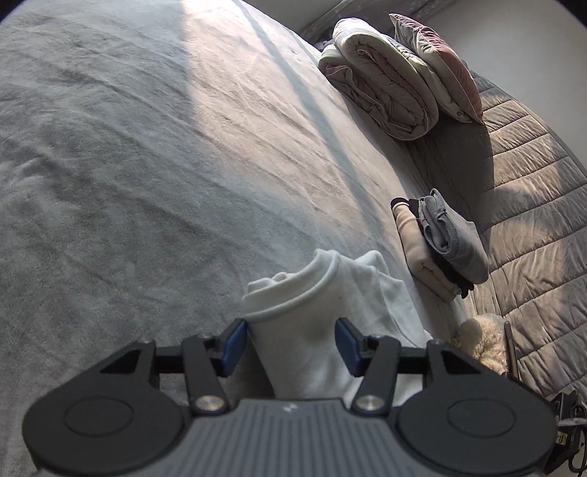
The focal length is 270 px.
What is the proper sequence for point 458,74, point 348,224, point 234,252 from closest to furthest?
1. point 234,252
2. point 348,224
3. point 458,74

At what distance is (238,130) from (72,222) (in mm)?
216

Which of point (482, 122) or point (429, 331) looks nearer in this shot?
point (429, 331)

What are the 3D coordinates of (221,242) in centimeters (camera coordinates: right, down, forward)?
(-5.0, -1.2, 19.8)

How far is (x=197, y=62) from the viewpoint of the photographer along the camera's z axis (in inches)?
11.74

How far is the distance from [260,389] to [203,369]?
0.310 ft

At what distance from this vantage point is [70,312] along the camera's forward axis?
0.106m

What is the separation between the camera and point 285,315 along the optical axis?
0.154 m

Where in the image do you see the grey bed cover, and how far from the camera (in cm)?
(146, 146), 18.6 cm

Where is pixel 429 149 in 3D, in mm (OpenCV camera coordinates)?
(579, -450, 961)

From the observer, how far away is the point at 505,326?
454 mm

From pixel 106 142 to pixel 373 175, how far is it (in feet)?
1.611

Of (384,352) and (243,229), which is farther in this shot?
(243,229)

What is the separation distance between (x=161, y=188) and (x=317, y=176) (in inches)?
8.95

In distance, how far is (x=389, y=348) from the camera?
9.3cm

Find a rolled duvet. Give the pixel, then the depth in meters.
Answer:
(382, 92), 0.831 meters

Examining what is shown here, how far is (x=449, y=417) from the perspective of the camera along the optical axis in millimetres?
50

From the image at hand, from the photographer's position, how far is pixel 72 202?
0.128 meters

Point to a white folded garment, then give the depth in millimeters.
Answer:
(330, 294), 169 millimeters

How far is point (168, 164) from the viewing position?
19.4 cm
